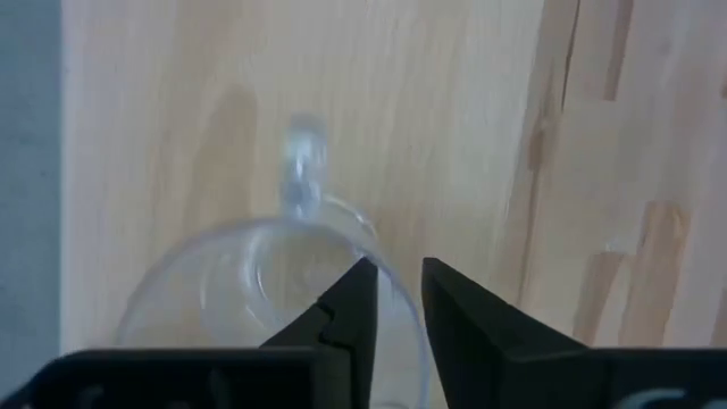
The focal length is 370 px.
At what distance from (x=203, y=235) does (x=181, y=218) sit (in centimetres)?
1.2

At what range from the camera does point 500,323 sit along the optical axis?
2.61 inches

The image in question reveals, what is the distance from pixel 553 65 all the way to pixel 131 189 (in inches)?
12.33

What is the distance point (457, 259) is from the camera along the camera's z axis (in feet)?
0.56

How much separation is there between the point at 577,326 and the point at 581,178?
135mm

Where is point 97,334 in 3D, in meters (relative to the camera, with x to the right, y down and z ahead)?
(-0.129, 0.060, 0.174)

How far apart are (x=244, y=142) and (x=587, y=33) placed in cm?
29.5

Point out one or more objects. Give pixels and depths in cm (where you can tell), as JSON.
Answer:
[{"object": "shelf", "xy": [432, 91], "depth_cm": 15.8}, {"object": "glass cup", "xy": [256, 284]}]

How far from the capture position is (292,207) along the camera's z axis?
16.4cm

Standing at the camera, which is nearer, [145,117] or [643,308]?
[145,117]

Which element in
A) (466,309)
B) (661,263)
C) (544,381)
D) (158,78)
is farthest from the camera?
(661,263)

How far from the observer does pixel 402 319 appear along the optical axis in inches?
6.80

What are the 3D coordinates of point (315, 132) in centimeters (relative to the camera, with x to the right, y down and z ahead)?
(-2.2, -3.3, 16.0)

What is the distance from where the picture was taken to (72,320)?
0.566 feet

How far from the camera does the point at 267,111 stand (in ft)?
0.52

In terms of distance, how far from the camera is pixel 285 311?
0.17 m

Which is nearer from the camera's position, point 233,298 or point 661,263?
point 233,298

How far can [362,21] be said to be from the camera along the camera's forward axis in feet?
0.50
